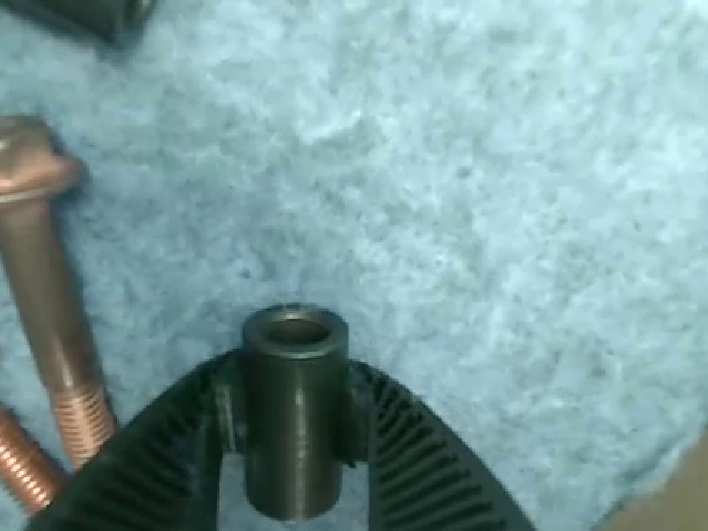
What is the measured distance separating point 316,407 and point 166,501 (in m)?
0.03

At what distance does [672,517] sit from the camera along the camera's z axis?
120mm

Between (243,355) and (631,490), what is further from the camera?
(631,490)

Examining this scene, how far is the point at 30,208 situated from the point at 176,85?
2.9 cm

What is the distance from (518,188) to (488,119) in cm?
1.2

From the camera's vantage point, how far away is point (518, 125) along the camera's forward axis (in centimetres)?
10.0

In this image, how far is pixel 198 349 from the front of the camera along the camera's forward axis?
4.62 inches

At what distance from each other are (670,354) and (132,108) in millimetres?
101

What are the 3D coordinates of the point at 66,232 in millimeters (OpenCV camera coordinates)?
(-49, -6, 108)

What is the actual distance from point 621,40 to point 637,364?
57 mm

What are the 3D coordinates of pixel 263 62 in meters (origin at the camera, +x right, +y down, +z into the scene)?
(-0.014, -0.031, 0.096)

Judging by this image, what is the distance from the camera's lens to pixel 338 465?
11.5 cm

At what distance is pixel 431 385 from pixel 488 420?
0.01 m

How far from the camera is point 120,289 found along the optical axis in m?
0.11

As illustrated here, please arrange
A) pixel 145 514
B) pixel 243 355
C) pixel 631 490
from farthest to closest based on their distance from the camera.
1. pixel 631 490
2. pixel 243 355
3. pixel 145 514

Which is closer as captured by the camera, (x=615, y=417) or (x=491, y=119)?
(x=491, y=119)

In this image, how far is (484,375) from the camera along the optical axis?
4.70 inches

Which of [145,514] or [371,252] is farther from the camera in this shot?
[371,252]

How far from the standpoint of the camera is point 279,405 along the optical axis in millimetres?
104

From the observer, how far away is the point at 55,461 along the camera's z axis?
4.99 inches

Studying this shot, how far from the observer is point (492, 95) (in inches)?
3.87

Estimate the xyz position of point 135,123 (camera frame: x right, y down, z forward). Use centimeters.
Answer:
(-3.4, -2.2, 10.0)

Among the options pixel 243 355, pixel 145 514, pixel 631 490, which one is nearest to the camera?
pixel 145 514
